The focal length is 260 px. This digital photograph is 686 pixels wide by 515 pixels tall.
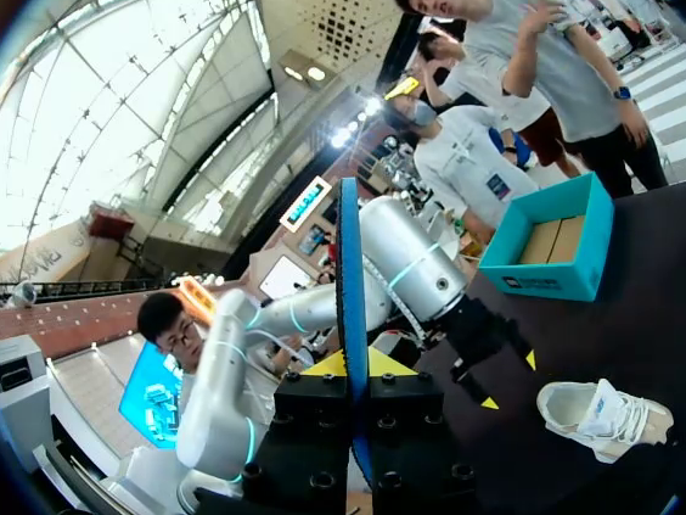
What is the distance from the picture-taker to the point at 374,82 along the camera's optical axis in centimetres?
588.3

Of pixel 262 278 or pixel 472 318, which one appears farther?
pixel 262 278

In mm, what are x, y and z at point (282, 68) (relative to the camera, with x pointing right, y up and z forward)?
(-1728, 5073, 5427)

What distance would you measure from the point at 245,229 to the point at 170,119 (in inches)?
166.45

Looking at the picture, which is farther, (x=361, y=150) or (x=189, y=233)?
(x=361, y=150)

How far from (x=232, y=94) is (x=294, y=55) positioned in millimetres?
2135

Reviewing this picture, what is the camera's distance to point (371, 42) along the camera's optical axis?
4.91 metres

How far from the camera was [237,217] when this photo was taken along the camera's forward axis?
7.02 m

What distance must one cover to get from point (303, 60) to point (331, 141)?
267.3 centimetres

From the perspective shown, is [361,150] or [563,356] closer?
[563,356]

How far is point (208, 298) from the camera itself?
4633mm

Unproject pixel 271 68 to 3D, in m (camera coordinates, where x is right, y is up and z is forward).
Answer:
(-1.997, 4.996, 5.291)

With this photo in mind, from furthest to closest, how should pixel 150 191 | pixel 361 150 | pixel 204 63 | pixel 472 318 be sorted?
pixel 361 150, pixel 150 191, pixel 204 63, pixel 472 318

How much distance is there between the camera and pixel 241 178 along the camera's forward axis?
6640 mm

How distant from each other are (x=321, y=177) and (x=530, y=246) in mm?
7246

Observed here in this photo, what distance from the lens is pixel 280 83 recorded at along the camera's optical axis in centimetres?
576.0

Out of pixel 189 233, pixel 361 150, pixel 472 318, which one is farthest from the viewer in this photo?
pixel 361 150

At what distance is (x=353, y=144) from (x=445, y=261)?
7.45m

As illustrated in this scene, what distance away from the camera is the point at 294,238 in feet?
24.28

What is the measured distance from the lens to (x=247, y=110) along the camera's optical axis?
554.5 cm

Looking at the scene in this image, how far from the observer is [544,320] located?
48.4 centimetres

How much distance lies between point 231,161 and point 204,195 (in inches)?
45.44

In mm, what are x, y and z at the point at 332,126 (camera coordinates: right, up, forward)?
(-351, 3855, 6839)
